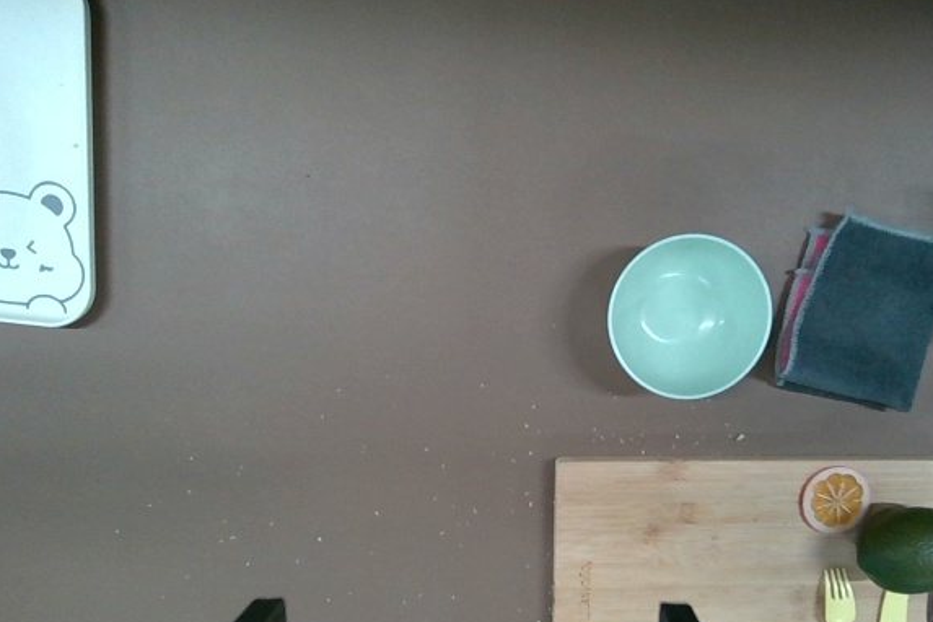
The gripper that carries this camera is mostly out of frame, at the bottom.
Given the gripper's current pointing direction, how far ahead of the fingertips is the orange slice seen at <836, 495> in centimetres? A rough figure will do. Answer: About 35 centimeters
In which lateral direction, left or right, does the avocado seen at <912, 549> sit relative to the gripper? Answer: Right
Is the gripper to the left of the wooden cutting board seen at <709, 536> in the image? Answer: Yep
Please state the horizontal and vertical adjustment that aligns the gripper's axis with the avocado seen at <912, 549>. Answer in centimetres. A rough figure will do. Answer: Right 31 centimeters and down 10 centimeters
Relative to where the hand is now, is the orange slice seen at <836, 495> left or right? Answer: Right
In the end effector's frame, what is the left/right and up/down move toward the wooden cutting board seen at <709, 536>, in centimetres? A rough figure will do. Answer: Right 17 centimeters and down 11 centimeters
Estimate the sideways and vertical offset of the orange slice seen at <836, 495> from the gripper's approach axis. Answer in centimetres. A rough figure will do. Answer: Right 28 centimeters and down 7 centimeters
